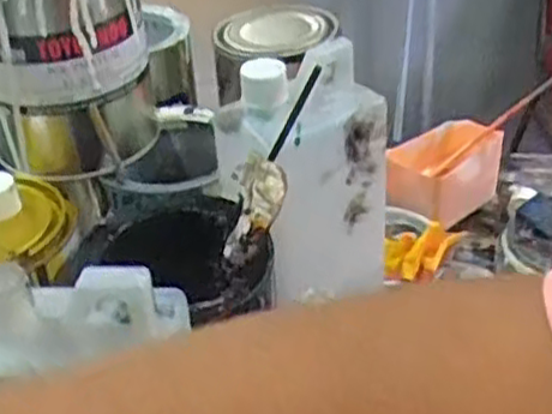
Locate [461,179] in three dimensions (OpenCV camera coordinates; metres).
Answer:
(0.162, -0.024, 0.732)

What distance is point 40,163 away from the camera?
1.811ft

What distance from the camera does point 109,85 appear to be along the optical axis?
510mm

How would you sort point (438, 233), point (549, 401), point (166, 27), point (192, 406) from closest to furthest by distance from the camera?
point (192, 406), point (549, 401), point (438, 233), point (166, 27)

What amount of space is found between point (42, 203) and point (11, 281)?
0.552ft

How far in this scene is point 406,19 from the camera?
251.4cm

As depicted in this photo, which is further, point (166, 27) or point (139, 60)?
point (166, 27)

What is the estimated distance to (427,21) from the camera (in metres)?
2.643

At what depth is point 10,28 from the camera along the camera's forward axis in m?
0.475

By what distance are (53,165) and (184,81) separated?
0.748 feet

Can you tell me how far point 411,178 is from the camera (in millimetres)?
693

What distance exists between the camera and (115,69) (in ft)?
1.658

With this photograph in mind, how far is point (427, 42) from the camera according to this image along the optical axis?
9.235 ft

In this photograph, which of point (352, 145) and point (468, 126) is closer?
point (352, 145)

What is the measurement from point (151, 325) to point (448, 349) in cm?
16.1

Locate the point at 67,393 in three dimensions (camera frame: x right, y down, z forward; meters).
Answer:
(-0.048, 0.043, 0.197)

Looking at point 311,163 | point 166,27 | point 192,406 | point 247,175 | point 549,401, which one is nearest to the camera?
point 192,406

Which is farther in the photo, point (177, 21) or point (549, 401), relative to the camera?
point (177, 21)

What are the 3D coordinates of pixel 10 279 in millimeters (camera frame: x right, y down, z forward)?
(-112, 30, 362)

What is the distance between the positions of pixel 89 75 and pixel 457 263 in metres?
0.335

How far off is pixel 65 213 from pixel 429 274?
26.8cm

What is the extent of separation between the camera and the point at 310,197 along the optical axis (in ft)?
1.711

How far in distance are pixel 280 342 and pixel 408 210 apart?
486 mm
